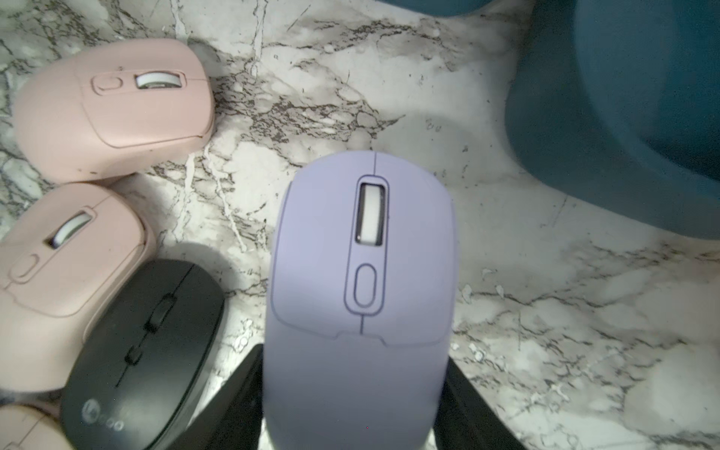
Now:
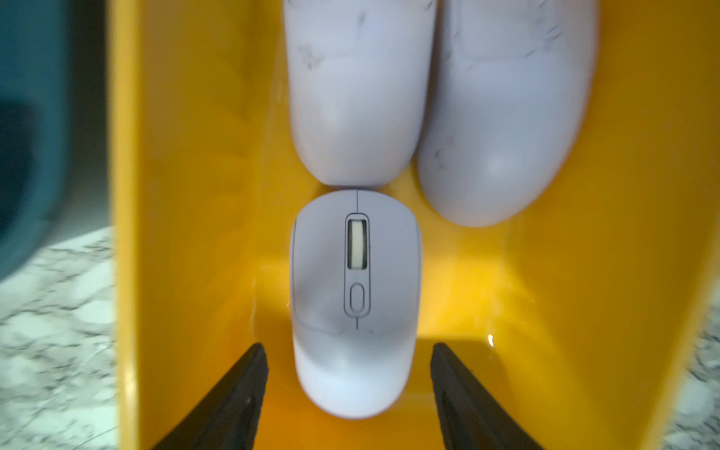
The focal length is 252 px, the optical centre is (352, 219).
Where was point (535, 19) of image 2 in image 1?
out of view
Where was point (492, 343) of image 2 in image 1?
out of view
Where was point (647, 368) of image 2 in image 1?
out of view
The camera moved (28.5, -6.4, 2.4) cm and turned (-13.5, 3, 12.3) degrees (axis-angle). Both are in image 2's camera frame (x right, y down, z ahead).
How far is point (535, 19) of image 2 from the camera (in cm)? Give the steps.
Match in image 1: out of view, so can't triangulate
Depth by eye ≈ 8.4 cm
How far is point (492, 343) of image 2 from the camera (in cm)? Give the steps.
Match in image 1: out of view, so can't triangulate
Depth by eye ≈ 14.0 cm
